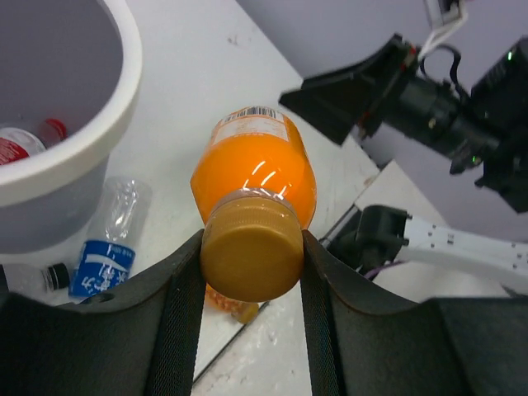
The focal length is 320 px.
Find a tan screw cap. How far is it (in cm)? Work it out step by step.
Position in the image: (252, 257)
Opposite edges: (252, 197), (252, 301)
Size in pixels = 301 − 197 = 104 px
Actual size ≈ 4.2 cm
Distance from the camera = focal length × actual size / size in pixels = 320 × 4.2 / 104 = 12.9 cm
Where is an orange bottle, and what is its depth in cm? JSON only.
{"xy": [253, 181], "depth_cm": 14.4}
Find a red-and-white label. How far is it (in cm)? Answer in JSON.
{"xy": [19, 144], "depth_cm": 35.2}
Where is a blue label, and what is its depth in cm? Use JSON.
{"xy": [105, 264], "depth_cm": 38.3}
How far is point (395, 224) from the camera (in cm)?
49.6
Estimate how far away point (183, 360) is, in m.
0.103
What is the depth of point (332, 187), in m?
0.674
